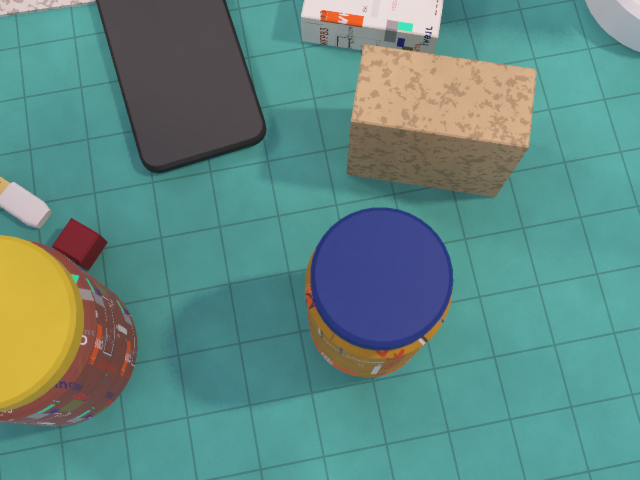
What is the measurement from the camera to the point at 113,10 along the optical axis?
1.515ft

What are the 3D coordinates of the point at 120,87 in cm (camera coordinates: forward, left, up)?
(45.1, 11.4, 8.7)

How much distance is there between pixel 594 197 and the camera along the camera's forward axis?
443 mm

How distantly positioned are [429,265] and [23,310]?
0.165 m

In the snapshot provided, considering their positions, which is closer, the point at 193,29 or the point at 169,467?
the point at 169,467

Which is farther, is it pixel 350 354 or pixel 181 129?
pixel 181 129

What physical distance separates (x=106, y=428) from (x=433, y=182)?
218 millimetres

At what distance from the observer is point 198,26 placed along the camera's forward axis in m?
0.459

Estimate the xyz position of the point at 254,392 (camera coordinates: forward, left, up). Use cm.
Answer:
(41.6, 3.4, -8.0)

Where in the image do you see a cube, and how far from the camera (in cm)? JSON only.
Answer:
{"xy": [80, 244], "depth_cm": 41.8}

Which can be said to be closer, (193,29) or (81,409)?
(81,409)

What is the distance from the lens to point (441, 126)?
37.2 centimetres

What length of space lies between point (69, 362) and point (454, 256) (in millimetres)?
212

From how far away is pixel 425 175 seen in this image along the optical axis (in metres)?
0.427

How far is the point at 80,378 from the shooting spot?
33.9 centimetres

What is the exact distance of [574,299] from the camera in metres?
0.428

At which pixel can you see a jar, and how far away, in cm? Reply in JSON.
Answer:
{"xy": [377, 290], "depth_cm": 31.4}

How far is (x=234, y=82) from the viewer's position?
450 millimetres

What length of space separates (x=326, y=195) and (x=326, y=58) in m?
0.085
